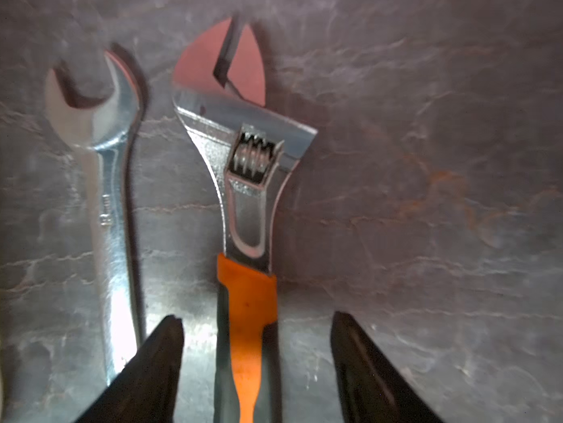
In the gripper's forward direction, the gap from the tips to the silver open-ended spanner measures 0.038 m.
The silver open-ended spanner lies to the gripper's left.
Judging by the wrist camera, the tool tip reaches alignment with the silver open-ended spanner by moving up.
